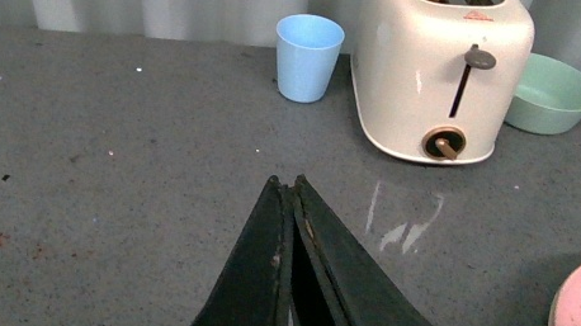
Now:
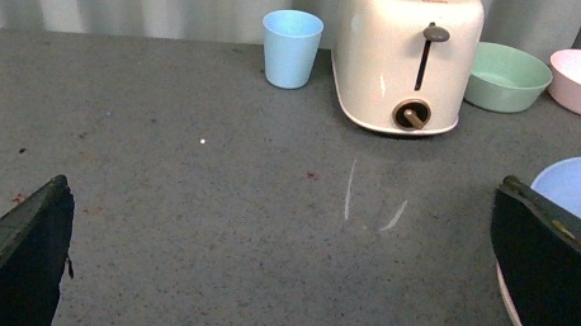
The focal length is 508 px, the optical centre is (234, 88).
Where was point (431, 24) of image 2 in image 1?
[474, 47]
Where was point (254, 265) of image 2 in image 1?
out of view
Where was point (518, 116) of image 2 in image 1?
[559, 138]
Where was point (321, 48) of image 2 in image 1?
[340, 56]
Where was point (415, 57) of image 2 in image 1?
[452, 82]
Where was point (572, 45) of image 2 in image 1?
out of view
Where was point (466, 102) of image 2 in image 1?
[503, 124]
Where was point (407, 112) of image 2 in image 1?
[439, 141]
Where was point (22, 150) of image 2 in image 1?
[5, 177]
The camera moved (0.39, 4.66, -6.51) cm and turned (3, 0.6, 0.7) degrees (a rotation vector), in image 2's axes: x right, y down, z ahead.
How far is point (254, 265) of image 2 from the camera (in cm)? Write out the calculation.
Same point in image 1: out of view, so can't triangulate
Estimated depth ≈ 42.2 cm
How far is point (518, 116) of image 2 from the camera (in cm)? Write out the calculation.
Same point in image 1: (559, 138)
Lens distortion: small
Corrected for the turn = (559, 138) rotated by (-3, -0.6, -0.7) degrees = (554, 161)
Disparity in y = 161 − 116 = 45 px
Pixels from centre = 161 − 88 = 73 px
Depth = (focal length × move down − pixels from centre × move ahead) / disparity = (508 × 4.66 − 73 × (-6.51)) / 45 = (2367.28 − (-475.23)) / 45 = 2842.51 / 45 = 63.2 cm
